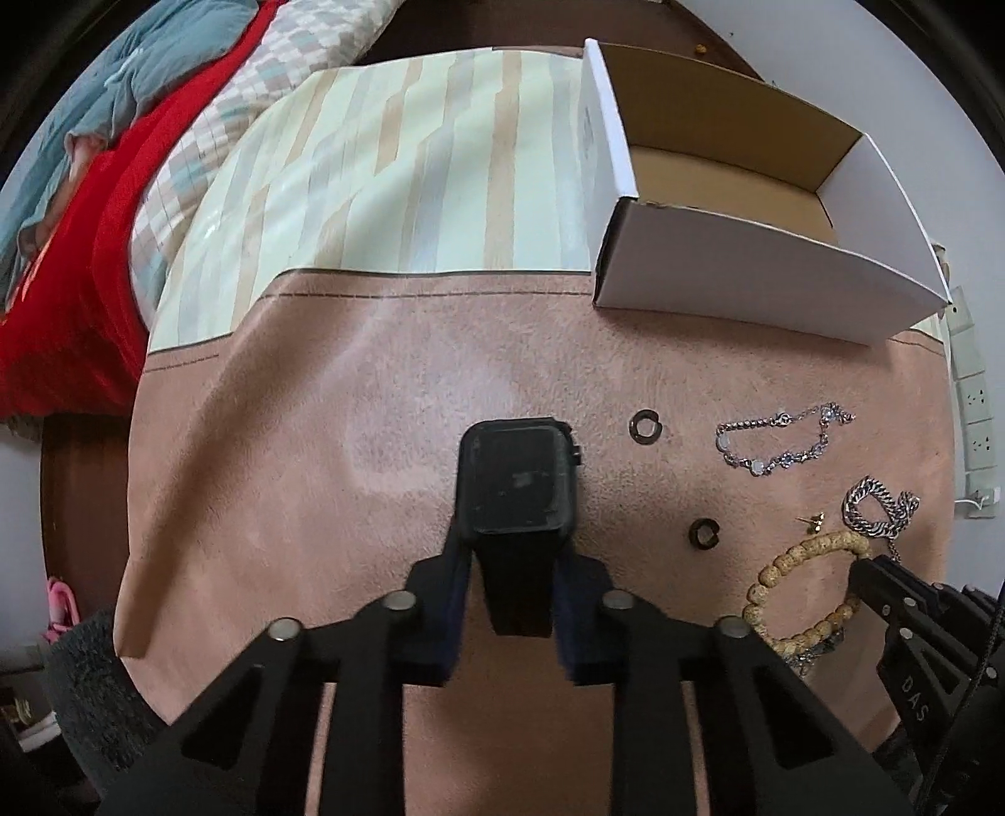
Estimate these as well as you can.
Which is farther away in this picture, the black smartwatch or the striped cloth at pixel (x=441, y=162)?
the striped cloth
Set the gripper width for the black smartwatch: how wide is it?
around 3.2 cm
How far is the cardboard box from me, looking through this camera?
around 16.3 cm
